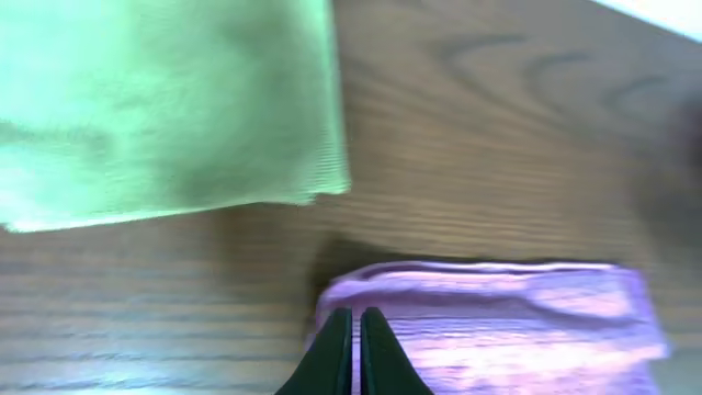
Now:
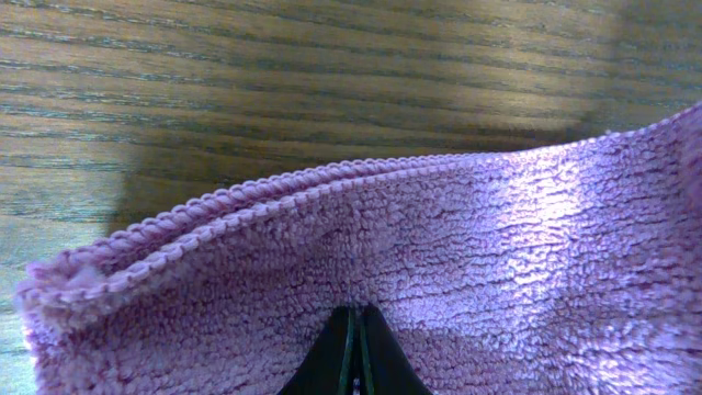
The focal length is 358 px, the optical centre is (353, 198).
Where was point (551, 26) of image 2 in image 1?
[471, 211]
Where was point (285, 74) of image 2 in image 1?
[381, 232]
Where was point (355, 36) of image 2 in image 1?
[404, 218]
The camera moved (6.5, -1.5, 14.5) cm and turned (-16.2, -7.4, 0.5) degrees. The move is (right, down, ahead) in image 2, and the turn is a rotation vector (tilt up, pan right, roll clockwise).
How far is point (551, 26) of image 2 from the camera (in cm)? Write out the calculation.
Match in image 1: (471, 211)
Lens distortion: small
Corrected for the turn = (471, 211) rotated by (16.2, 7.4, -0.5) degrees = (530, 104)
Parallax in y = 104 - 26 = 78 px
Pixels from centre = 104 - 198 = -94 px
Depth = (focal length * move down - pixels from centre * move ahead) / parallax = (358 * (-1.5) - (-94) * 14.5) / 78 = (-537 - (-1363)) / 78 = 826 / 78 = 10.6 cm
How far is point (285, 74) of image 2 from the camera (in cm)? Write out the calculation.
Match in image 1: (381, 232)
Lens distortion: small
Corrected for the turn = (381, 232) rotated by (16.2, 7.4, -0.5) degrees = (429, 129)
Parallax in x = 429 - 285 = 144 px
Pixels from centre = 429 - 353 = 76 px
Depth = (focal length * move right - pixels from centre * move ahead) / parallax = (358 * 6.5 - 76 * 14.5) / 144 = (2327 - 1102) / 144 = 1225 / 144 = 8.5 cm
